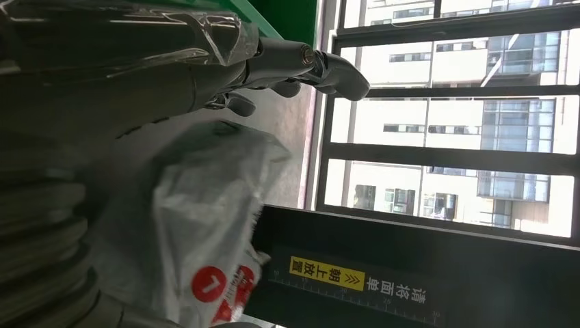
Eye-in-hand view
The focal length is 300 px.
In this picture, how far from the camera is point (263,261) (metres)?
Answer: 0.369
